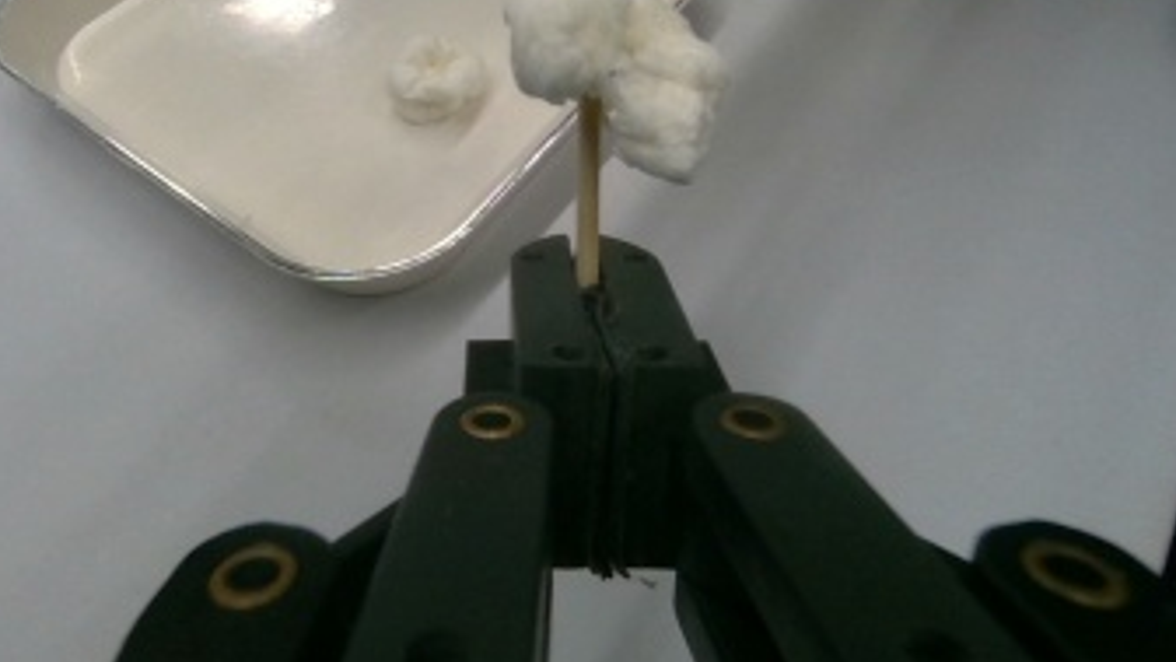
- Can you estimate how wide the white cotton wad located at (x=435, y=75) actually is? Reply in plain English.
- Something like 0.9in.
- Give me the range from the camera to the shallow white tray located at (x=208, y=33). Reply in plain English.
- Close to 8.4in.
- Tell me the distance between the white cotton wad located at (x=435, y=75) and the shallow white tray located at (x=208, y=33). Reply in plain English.
- About 3.0in apart.
